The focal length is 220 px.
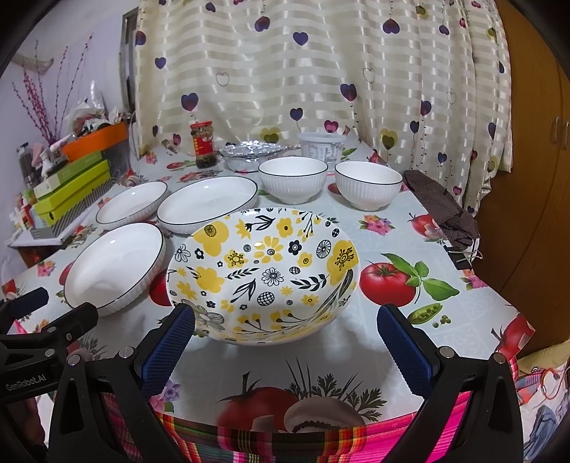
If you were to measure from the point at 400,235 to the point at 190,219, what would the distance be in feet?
1.109

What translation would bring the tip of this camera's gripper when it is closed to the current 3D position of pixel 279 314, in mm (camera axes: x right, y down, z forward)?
(-6, 30, 63)

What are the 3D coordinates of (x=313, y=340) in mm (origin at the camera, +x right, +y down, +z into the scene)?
(25, 87, 177)

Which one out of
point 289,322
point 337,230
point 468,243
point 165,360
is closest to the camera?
point 165,360

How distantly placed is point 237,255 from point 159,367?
7.66 inches

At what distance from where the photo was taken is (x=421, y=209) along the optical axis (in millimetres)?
341

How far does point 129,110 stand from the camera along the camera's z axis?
583 millimetres

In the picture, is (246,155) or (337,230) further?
(246,155)

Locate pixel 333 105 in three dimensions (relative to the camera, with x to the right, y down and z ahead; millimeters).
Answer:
(164, -455, 617)

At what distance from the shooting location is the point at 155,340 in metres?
0.070

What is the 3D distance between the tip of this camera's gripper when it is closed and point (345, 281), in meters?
0.071

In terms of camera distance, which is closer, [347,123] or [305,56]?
[305,56]

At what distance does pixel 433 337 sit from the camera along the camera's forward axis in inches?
6.32

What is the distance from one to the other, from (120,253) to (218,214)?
177mm

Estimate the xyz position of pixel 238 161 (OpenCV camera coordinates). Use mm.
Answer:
(-107, -190, 485)

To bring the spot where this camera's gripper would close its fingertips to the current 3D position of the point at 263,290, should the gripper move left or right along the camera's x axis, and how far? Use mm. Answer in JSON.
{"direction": "left", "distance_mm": 22}

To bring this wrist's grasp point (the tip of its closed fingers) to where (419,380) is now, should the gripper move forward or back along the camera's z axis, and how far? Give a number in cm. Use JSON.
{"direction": "back", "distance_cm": 7.2}

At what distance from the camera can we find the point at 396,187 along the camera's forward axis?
29.9 cm

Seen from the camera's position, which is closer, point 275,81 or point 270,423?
point 270,423

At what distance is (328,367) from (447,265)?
216 mm

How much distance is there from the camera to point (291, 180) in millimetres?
318

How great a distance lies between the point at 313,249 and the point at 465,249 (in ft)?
2.095

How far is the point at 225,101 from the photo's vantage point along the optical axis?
58.8 centimetres

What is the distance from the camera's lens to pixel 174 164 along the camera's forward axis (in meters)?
0.661

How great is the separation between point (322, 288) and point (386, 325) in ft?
0.377

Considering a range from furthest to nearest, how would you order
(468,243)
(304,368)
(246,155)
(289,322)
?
1. (468,243)
2. (246,155)
3. (289,322)
4. (304,368)

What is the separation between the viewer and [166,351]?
71mm
